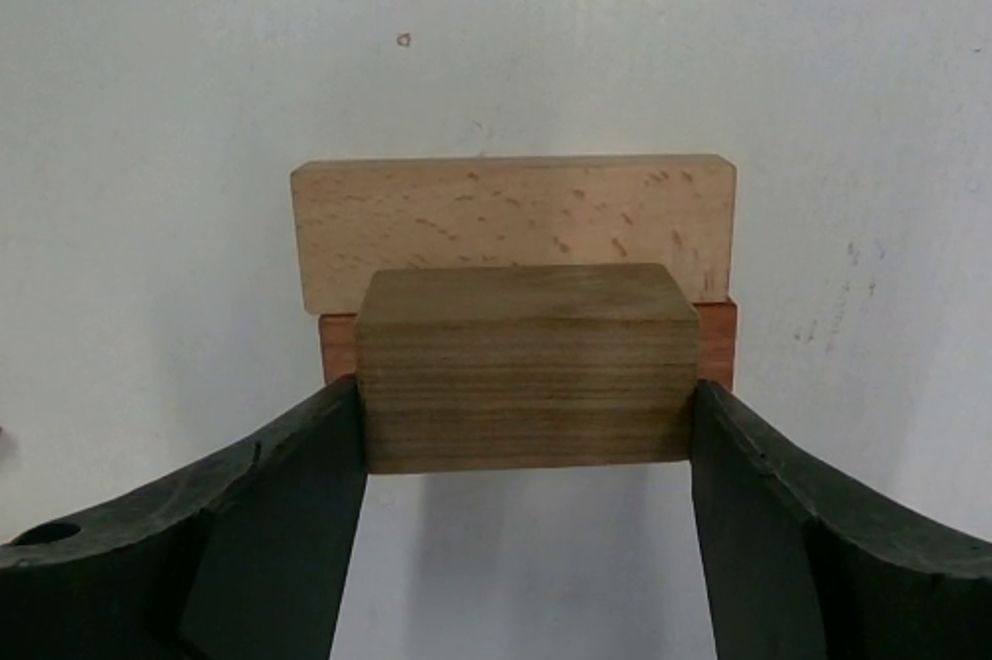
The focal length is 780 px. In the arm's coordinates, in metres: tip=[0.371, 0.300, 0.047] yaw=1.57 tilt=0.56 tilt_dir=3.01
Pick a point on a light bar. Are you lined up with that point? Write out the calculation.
Light bar: pixel (514, 222)
Going straight down, the gripper lands at: (529, 394)
Gap right in the picture ≈ -0.002 m
Gap up in the picture ≈ 0.030 m
Picture right, in the arm's axes = (cos(yaw), sin(yaw)) = (cos(1.57), sin(1.57)) = (0.001, 1.000)
Picture up, in the arm's axes = (-sin(yaw), cos(yaw)) = (-1.000, 0.001)
Move = gap right * picture right + gap up * picture up = -0.002 * (0.001, 1.000) + 0.030 * (-1.000, 0.001) = (-0.030, -0.002) m
Goal = tip + move = (0.371, 0.300) + (-0.030, -0.002) = (0.341, 0.298) m
Length of the move = sqrt((-0.030)^2 + (-0.002)^2) = 0.030 m
Lined up (within 0.02 m)? 0.030 >= 0.02, so no
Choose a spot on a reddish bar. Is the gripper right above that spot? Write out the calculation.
Reddish bar: pixel (718, 340)
Going straight down, the gripper lands at: (529, 394)
Gap right in the picture ≈ 0.041 m
Gap up in the picture ≈ 0.003 m
Picture right, in the arm's axes = (cos(yaw), sin(yaw)) = (cos(1.57), sin(1.57)) = (0.001, 1.000)
Picture up, in the arm's axes = (-sin(yaw), cos(yaw)) = (-1.000, 0.001)
Move = gap right * picture right + gap up * picture up = 0.041 * (0.001, 1.000) + 0.003 * (-1.000, 0.001) = (-0.003, 0.041) m
Goal = tip + move = (0.371, 0.300) + (-0.003, 0.041) = (0.368, 0.341) m
Length of the move = sqrt((-0.003)^2 + 0.041^2) = 0.041 m
Lined up (within 0.02 m)? 0.041 >= 0.02, so no
